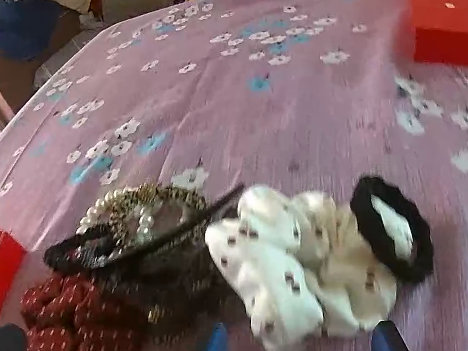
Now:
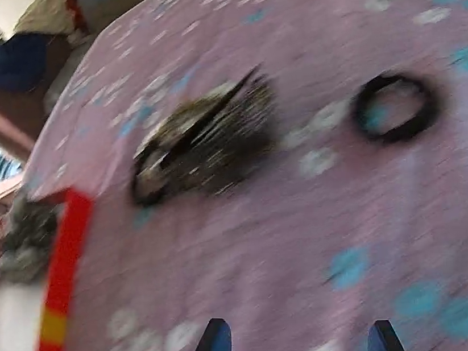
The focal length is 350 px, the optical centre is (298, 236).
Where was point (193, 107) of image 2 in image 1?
[154, 195]
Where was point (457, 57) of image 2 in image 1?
out of view
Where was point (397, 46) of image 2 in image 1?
[421, 196]
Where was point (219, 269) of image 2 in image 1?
out of view
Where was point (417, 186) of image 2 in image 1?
out of view
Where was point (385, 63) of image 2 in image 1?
hidden
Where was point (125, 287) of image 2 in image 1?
out of view
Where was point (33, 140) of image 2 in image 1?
[13, 111]
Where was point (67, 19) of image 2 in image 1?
out of view
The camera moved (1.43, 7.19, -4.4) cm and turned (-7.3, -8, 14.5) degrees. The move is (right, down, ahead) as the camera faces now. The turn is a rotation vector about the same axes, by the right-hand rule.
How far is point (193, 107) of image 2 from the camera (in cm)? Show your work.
Match in image 1: (154, 195)
Lens distortion: too large to triangulate
Depth ≈ 26.3 cm
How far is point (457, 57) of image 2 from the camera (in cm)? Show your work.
Match in image 1: out of view, so can't triangulate
Depth ≈ 19.8 cm
